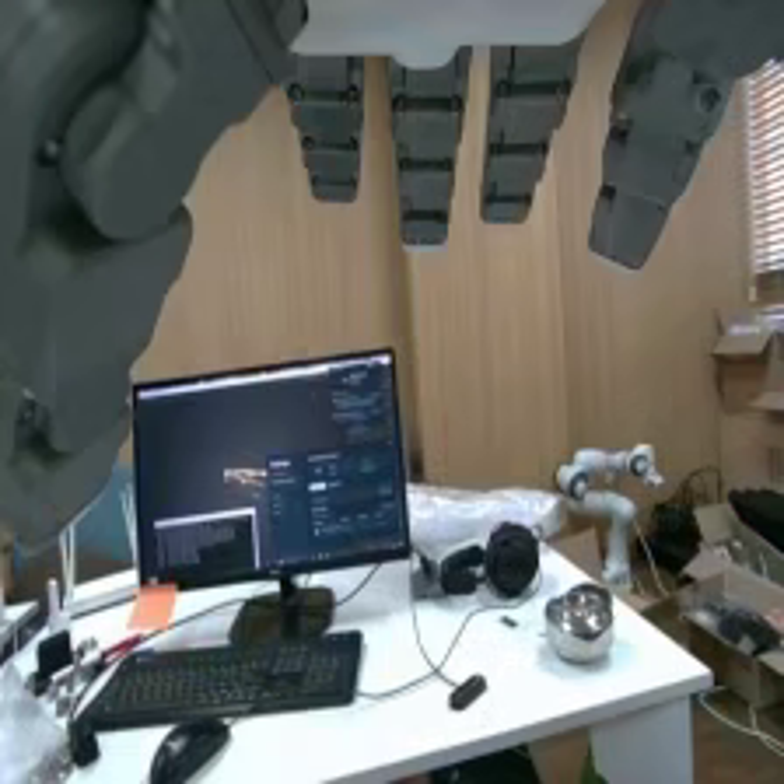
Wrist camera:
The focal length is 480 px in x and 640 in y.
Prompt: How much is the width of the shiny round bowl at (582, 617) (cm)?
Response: 10.0

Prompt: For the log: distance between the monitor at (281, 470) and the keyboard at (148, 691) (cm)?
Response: 36.6

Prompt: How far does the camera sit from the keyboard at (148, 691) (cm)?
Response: 80.5

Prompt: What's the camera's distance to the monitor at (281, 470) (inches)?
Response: 38.9

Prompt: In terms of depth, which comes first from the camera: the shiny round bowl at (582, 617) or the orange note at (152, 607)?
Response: shiny round bowl

